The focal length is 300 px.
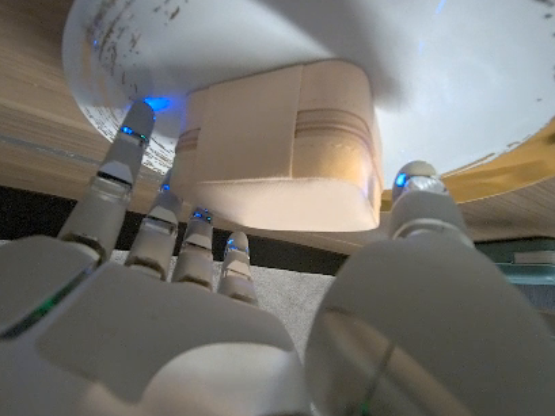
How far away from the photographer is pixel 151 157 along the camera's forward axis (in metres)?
0.217

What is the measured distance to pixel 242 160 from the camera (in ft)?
0.378

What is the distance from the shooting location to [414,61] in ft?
0.399

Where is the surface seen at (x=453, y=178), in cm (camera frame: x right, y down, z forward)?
(12.0, -1.9, 22.0)

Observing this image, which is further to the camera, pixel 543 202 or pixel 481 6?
pixel 543 202

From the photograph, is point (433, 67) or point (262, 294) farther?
point (262, 294)

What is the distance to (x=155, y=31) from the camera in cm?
11.0

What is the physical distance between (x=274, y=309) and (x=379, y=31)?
1.843 ft

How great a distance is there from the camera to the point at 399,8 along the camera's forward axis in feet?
0.326

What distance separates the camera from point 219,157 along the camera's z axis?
4.71 inches

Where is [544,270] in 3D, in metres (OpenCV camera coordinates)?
(0.313, 0.068, 0.386)

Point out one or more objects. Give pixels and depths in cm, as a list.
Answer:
- gold-rimmed white paper plate (474, 53): 11.6 cm

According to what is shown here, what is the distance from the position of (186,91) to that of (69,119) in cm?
10.9

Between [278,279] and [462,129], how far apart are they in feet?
1.652

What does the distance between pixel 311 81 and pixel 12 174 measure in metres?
0.404

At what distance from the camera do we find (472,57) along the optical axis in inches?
4.65

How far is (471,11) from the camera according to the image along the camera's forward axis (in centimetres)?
9.9
